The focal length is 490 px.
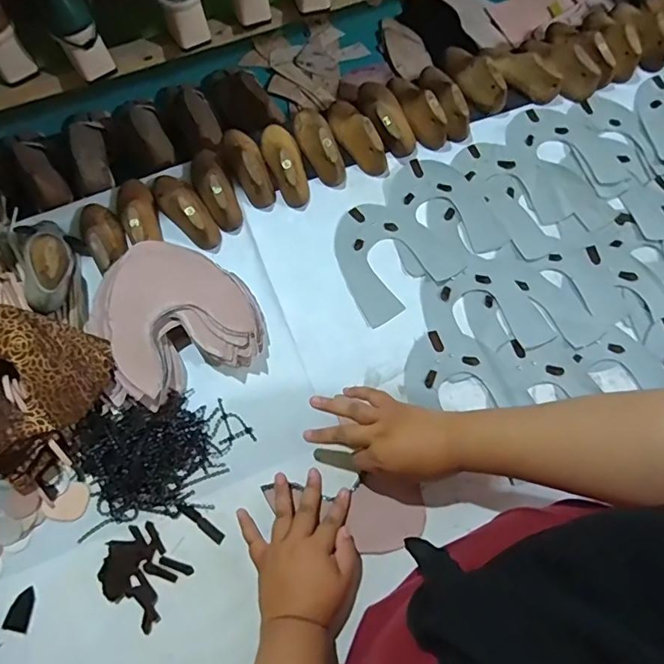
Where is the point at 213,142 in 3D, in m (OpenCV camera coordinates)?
(-0.191, -0.305, 0.788)

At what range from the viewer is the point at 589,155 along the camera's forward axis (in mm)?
725

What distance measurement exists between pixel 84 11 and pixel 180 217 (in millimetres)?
255

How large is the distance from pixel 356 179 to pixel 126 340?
394 mm

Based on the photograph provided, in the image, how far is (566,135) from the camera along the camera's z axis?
74.3cm

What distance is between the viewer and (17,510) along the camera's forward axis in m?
0.553

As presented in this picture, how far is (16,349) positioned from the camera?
550mm

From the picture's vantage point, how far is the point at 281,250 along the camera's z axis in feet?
2.239

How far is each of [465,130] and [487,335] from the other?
315 millimetres

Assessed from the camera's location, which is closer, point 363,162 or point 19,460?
point 19,460

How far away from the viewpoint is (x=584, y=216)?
0.691 m

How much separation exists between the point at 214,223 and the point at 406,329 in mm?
309

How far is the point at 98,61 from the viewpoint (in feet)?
2.044

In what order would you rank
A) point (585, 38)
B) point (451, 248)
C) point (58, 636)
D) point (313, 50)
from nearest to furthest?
point (58, 636)
point (451, 248)
point (585, 38)
point (313, 50)

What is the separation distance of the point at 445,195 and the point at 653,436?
428 mm

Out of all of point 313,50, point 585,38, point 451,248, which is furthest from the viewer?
point 313,50

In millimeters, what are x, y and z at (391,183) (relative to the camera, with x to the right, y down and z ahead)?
(88, -217, 716)

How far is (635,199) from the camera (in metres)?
0.700

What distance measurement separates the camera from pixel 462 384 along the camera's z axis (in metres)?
0.611

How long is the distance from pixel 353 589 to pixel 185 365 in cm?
33.1

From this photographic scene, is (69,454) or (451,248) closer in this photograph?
(69,454)

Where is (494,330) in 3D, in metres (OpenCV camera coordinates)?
(0.211, -0.002, 0.635)
